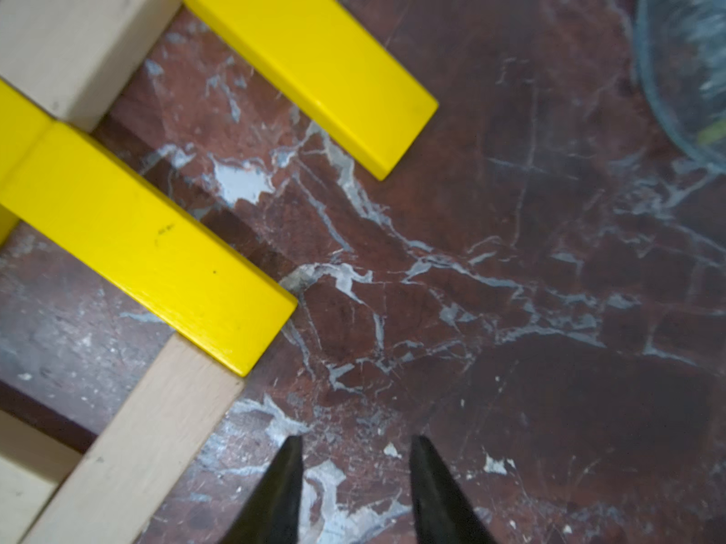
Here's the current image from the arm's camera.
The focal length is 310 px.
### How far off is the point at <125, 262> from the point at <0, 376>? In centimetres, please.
Looks like 6.5 cm.

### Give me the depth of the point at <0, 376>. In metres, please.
About 0.104 m from the camera.

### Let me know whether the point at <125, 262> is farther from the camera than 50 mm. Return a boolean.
true

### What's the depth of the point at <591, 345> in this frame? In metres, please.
Maybe 0.146 m.

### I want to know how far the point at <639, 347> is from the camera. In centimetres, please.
I'd say 15.0 cm.

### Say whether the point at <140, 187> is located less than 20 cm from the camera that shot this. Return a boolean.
true

